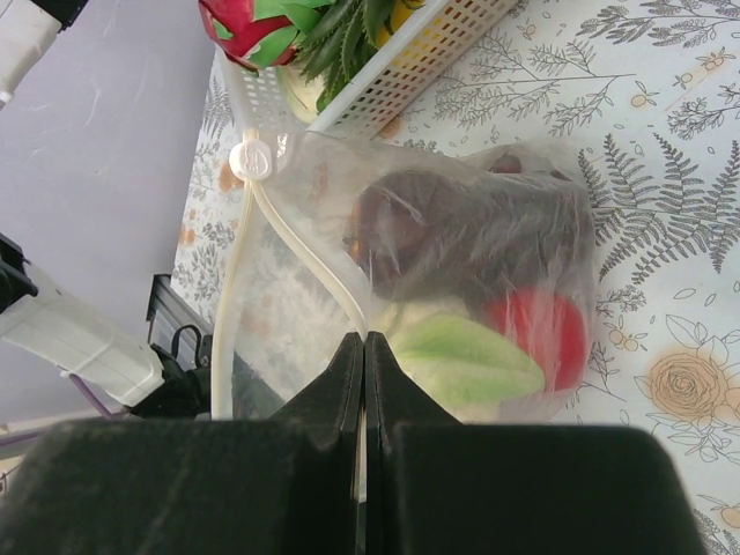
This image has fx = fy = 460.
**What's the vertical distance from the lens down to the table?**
34.2 cm.

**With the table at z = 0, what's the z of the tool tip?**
23.4 cm.

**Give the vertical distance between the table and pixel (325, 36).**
14.1 cm.

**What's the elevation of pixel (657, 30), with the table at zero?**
0.0 cm.

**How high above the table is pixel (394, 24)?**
10.6 cm.

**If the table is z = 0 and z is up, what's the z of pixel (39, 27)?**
28.1 cm.

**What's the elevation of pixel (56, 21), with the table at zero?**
27.3 cm.

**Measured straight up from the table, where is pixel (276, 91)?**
6.2 cm.

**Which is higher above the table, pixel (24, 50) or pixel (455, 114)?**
Pixel (24, 50).

